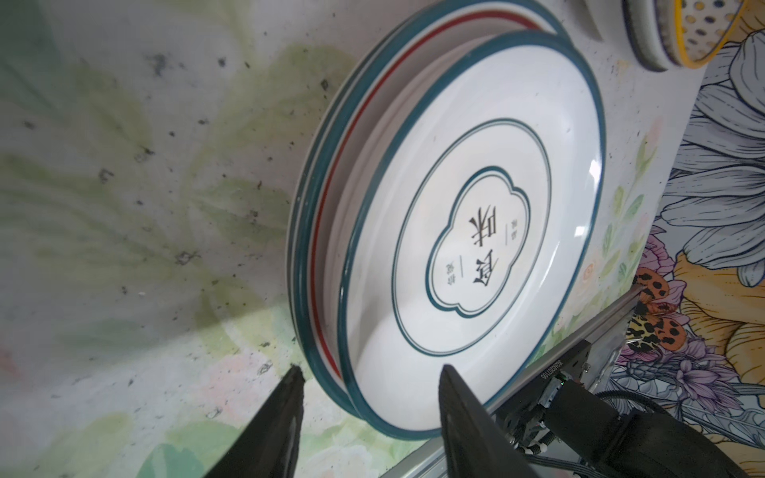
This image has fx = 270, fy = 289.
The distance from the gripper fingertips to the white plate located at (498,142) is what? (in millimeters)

108 mm.

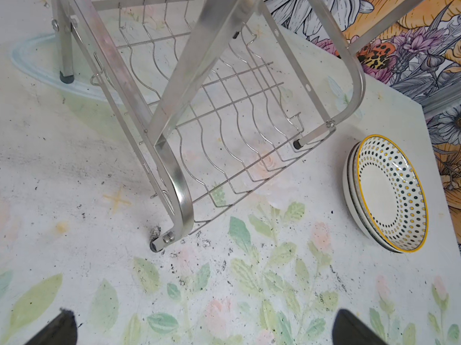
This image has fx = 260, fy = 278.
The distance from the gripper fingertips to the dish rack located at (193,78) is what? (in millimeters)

101 mm.

